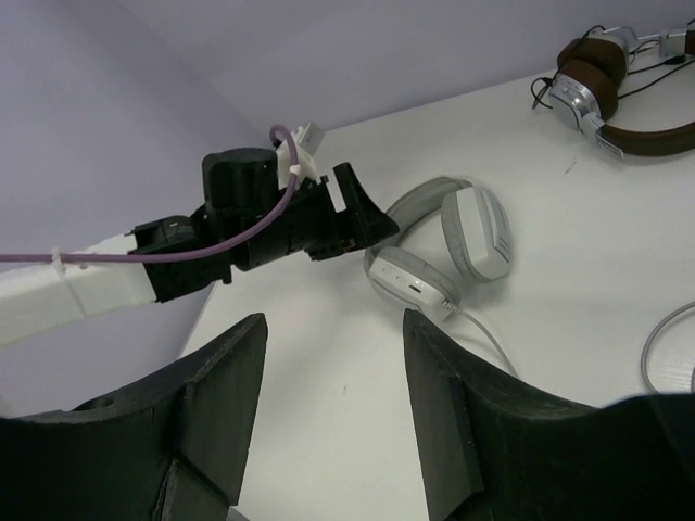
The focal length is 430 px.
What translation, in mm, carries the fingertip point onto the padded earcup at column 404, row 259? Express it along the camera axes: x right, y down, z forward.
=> 66, -23, 328
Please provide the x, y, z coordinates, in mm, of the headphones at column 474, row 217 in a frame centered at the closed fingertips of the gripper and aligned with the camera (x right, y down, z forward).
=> 138, -69, 310
